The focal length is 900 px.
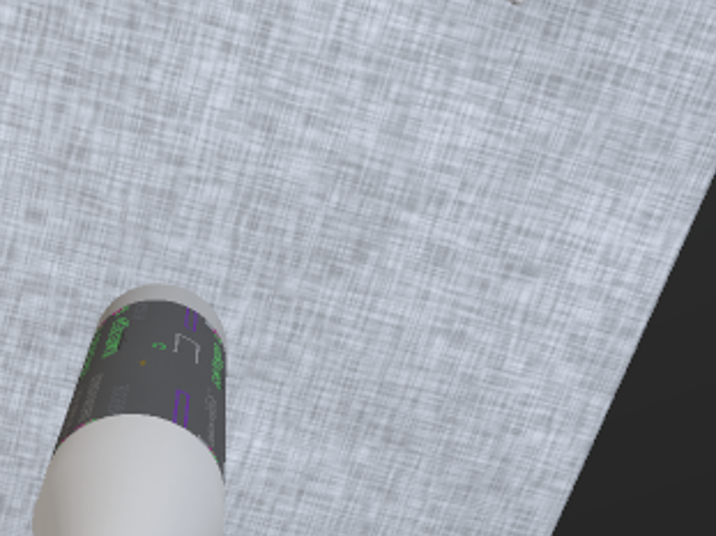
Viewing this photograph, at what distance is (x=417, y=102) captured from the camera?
309 mm

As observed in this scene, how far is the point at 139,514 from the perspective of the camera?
207 millimetres

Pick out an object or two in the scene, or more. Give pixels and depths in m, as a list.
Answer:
- bottle (130, 509): 0.207 m

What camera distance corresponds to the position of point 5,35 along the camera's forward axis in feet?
0.923

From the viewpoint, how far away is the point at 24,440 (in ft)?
1.099

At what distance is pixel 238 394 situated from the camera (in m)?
0.340

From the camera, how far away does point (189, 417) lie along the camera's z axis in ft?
0.803

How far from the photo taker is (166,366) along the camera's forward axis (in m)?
0.263

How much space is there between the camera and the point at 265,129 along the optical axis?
30.5 cm
